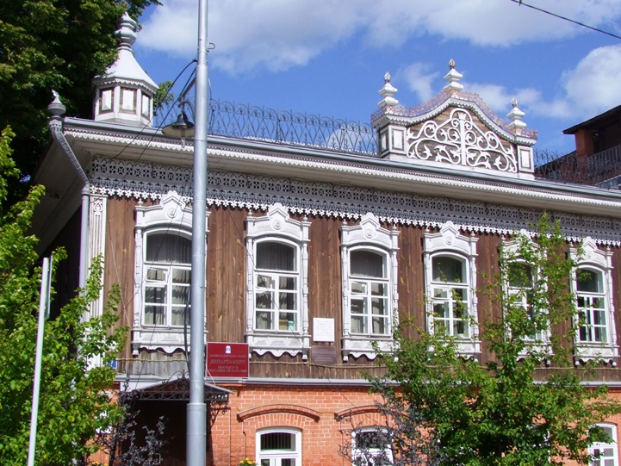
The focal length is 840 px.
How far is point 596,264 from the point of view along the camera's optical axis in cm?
2046

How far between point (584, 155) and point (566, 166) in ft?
54.2

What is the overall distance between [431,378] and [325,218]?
563 cm

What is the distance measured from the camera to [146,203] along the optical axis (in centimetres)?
1615

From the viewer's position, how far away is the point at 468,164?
19664 millimetres

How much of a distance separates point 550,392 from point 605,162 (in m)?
27.2

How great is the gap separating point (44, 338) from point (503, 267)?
7.45 m

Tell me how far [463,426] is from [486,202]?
25.4 feet

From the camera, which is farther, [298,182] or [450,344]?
[298,182]

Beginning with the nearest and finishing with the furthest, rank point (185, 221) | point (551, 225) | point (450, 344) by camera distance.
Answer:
point (450, 344) < point (185, 221) < point (551, 225)

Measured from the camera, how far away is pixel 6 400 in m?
9.63

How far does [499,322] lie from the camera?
14697mm

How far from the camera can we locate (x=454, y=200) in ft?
62.6

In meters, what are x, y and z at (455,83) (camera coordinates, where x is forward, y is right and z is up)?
(20.09, 3.46, 3.58)

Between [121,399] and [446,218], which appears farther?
[446,218]

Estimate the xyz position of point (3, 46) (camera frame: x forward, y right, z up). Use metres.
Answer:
(18.13, -6.53, 3.96)

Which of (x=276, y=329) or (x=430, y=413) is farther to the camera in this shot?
(x=276, y=329)

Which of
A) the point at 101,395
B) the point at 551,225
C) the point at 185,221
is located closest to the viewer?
the point at 101,395

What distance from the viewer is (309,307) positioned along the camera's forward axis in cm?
1701

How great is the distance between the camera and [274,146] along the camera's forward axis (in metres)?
17.1

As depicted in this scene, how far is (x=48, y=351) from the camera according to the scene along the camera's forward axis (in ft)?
33.3

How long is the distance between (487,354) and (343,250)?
13.7 feet

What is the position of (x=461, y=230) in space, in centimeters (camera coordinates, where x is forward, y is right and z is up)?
(1907, 344, 6)
